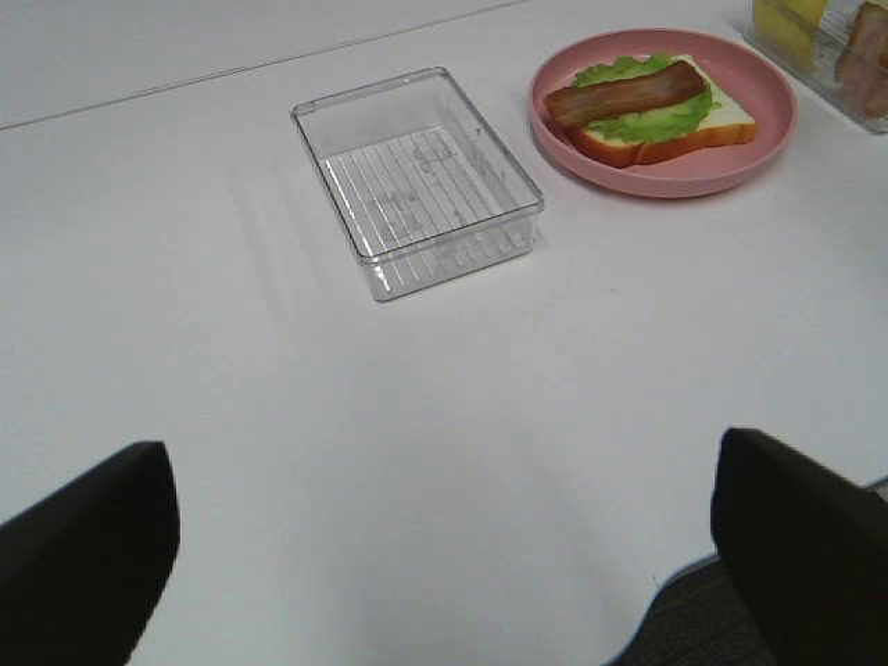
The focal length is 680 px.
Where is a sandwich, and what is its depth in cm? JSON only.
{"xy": [655, 110], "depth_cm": 54.9}
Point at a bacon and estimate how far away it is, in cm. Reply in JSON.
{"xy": [572, 107], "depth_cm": 55.1}
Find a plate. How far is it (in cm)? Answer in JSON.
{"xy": [747, 77], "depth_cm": 58.8}
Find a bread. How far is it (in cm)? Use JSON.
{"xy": [726, 125], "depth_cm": 53.9}
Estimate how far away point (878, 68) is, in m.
0.529
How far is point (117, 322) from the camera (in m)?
0.473
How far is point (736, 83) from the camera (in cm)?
59.3
